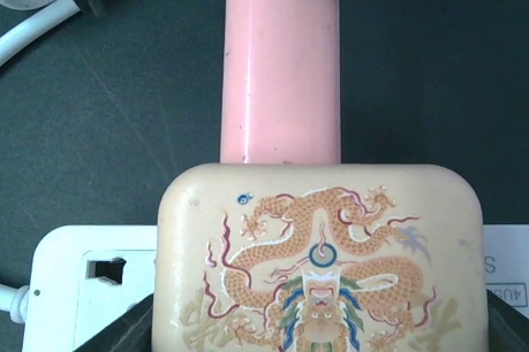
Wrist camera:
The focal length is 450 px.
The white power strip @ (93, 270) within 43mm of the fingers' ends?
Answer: Nope.
